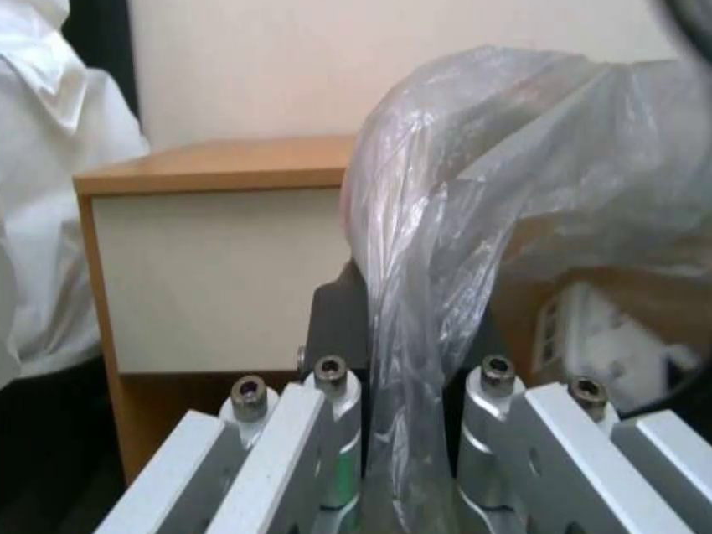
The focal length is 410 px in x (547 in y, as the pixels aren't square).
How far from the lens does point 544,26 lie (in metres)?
0.67

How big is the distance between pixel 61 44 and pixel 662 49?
0.89m

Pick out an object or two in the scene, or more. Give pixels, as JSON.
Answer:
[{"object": "film", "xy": [420, 319]}]

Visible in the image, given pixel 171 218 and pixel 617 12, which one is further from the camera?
pixel 617 12

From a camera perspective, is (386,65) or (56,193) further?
(386,65)

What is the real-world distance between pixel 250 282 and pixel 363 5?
17.07 inches

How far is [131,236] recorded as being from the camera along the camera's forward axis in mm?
406

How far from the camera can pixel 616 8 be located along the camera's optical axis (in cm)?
66.2

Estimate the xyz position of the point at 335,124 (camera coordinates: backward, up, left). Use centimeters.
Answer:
(-71.0, 18.4, 3.5)

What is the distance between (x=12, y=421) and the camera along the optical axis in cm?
42.3

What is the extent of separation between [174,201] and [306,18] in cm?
39.3

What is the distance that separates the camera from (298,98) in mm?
702

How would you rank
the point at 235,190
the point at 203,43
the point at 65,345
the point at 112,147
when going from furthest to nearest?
the point at 203,43 → the point at 112,147 → the point at 65,345 → the point at 235,190

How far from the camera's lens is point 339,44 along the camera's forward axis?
26.87 inches

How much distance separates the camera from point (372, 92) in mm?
696

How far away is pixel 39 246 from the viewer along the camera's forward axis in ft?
1.44

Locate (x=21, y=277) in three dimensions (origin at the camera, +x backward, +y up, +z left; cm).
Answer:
(-40.9, -0.8, 33.7)

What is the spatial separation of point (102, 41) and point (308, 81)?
323 millimetres
